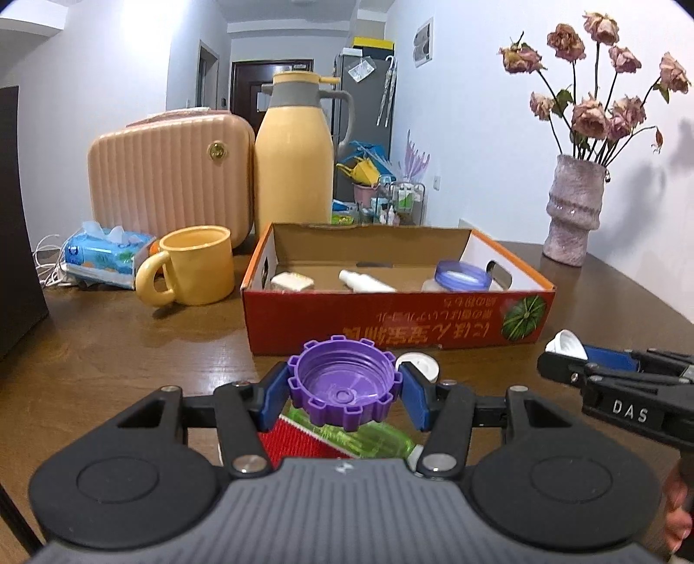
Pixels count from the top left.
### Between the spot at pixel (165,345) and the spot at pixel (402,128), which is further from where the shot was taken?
spot at pixel (402,128)

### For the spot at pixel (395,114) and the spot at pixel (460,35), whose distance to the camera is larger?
spot at pixel (395,114)

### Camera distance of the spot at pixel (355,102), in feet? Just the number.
8.8

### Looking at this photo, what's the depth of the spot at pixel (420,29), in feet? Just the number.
5.8

